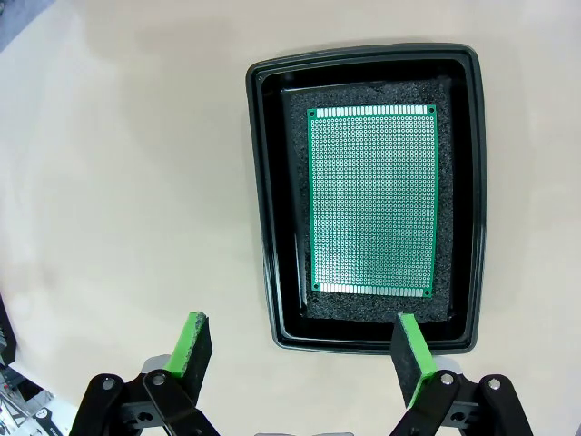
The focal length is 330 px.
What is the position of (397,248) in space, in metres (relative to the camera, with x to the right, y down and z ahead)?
(0.068, 0.014, 0.203)

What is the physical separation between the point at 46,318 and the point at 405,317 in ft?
1.59

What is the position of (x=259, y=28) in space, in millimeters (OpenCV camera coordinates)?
(-24, -142, 206)

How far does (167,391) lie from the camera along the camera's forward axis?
0.09 meters

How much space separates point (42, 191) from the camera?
1.028 feet

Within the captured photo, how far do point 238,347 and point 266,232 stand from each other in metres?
0.12

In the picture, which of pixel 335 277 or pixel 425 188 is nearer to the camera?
pixel 425 188

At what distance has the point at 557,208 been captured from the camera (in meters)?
0.17

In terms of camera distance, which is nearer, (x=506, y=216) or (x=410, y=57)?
(x=410, y=57)

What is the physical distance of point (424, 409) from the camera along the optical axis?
0.239ft

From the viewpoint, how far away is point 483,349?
20.6 cm

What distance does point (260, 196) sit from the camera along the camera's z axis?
0.20 m

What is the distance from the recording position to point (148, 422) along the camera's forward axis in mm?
93

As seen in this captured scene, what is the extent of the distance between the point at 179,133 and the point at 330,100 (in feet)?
0.41

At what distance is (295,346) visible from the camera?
21.8 cm

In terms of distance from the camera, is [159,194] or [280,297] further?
[159,194]

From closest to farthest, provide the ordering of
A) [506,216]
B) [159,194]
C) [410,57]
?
[410,57] → [506,216] → [159,194]

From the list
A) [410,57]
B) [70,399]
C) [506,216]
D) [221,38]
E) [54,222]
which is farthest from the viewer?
[70,399]

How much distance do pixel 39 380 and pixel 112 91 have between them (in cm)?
56.1

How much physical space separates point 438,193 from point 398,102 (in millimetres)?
62

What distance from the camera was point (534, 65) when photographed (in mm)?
157

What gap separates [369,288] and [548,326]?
0.492 feet

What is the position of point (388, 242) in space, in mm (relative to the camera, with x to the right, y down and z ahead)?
(62, 10, 204)
